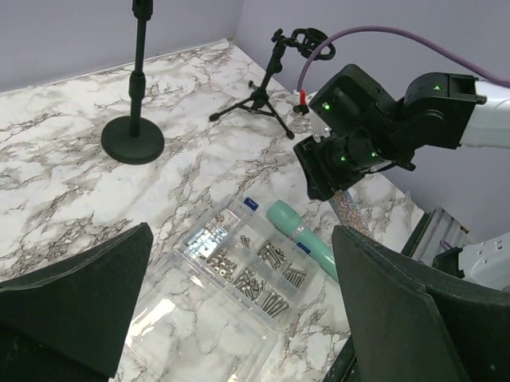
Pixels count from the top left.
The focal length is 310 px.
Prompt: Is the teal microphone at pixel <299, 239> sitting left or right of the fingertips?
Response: Right.

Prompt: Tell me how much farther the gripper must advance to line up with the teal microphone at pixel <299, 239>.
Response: 212 mm.

